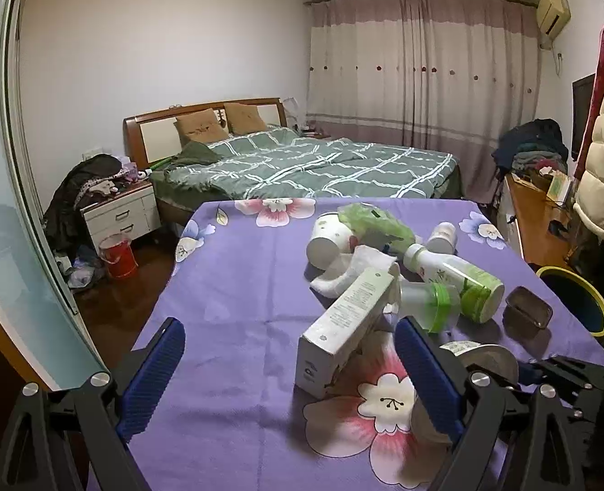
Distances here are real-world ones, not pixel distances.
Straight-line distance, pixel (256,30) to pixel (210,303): 323 cm.
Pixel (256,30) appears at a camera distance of 239 cm.
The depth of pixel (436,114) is 257 cm.
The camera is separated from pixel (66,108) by 131 cm.
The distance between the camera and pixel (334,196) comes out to 111 cm.
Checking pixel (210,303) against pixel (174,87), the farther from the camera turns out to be pixel (174,87).
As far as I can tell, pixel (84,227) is 145 cm from the camera.
